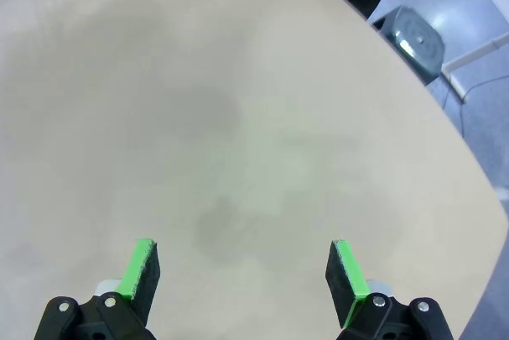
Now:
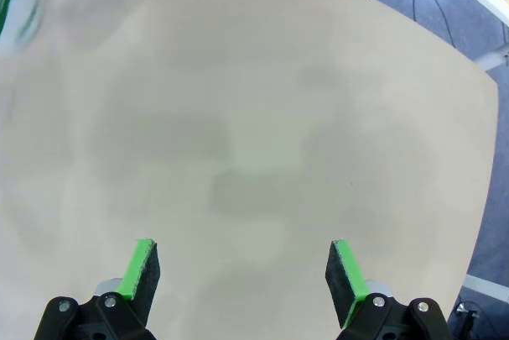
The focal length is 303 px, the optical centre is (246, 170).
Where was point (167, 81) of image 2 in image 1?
[304, 139]
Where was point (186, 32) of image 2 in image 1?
[330, 102]
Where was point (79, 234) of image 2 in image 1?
[170, 247]
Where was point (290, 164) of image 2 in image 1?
[370, 246]
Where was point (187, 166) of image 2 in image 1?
[298, 221]
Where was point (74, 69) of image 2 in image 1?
[219, 82]
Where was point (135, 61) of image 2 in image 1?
[281, 107]
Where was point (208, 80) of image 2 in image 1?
[336, 153]
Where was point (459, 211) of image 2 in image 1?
[456, 314]
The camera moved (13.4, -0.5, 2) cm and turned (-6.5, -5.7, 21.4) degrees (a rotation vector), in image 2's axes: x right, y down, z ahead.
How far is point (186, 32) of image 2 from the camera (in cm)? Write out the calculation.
In image 1: (330, 102)
Lens distortion: too large to triangulate
Estimated depth ≈ 26.0 cm
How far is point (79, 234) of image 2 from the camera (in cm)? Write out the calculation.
In image 1: (170, 247)
Lens distortion: too large to triangulate
Estimated depth ≈ 24.0 cm
